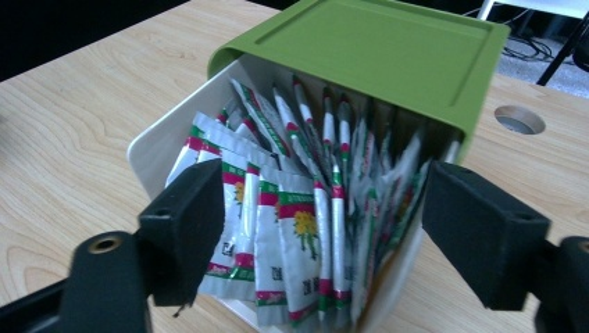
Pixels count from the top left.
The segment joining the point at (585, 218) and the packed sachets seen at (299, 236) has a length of 0.256 meters.
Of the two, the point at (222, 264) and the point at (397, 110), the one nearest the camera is the point at (222, 264).
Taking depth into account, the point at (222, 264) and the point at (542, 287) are 0.128 meters apart.
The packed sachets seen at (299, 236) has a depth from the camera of 0.153 meters.
